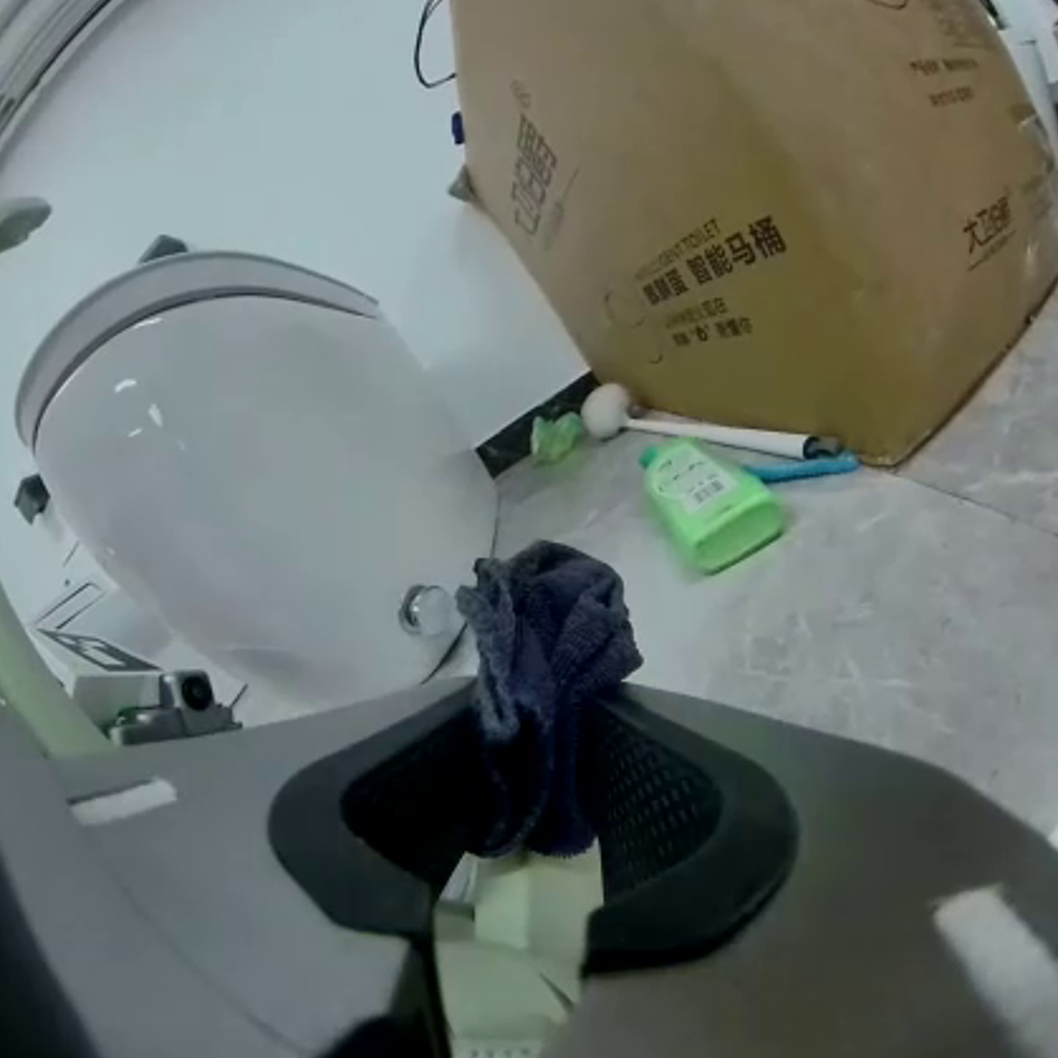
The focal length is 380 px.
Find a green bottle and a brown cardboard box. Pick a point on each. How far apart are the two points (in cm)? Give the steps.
Green bottle: pixel (718, 511), depth ≈ 26.3 cm
Brown cardboard box: pixel (728, 263), depth ≈ 27.2 cm
Offset in the image plane ≈ 20.4 cm
Depth offset = 27.2 - 26.3 = 0.9 cm
Total distance = √(offset in the image plane² + depth offset²) = √(20.4² + 0.9²) = 20.4 cm
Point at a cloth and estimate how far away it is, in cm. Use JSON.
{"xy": [549, 619], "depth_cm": 10.0}
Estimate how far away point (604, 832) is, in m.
0.083
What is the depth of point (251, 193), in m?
0.745
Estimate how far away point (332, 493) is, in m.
0.347
